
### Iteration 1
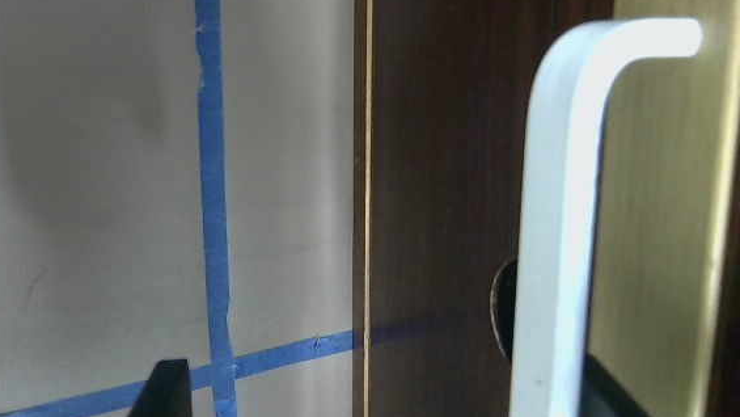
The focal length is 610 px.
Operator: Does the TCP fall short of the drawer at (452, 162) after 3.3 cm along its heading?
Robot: Yes
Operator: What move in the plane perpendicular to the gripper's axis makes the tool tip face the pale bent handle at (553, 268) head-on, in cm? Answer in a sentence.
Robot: Move the gripper 3.2 cm right and 4.0 cm up.
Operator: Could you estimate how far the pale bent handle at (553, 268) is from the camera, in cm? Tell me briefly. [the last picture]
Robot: Around 11.7 cm.

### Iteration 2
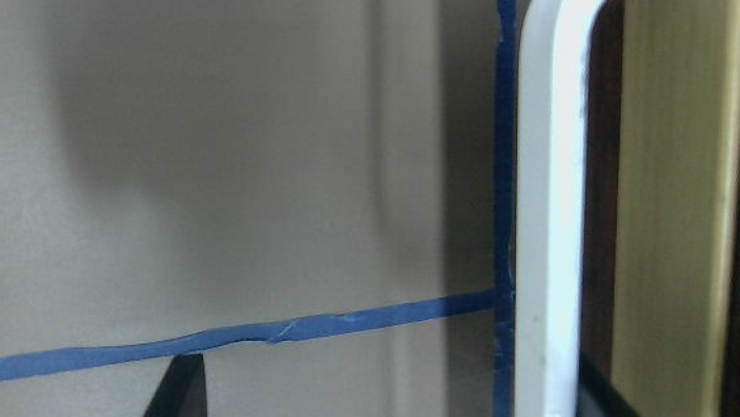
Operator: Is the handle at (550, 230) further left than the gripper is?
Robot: No
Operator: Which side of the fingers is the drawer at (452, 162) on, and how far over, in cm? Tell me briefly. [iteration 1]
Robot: Estimate: 3.1 cm right.
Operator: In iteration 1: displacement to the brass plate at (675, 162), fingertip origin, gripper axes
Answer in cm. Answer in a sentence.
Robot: That's 5.9 cm right, 5.9 cm up and 3.0 cm back.
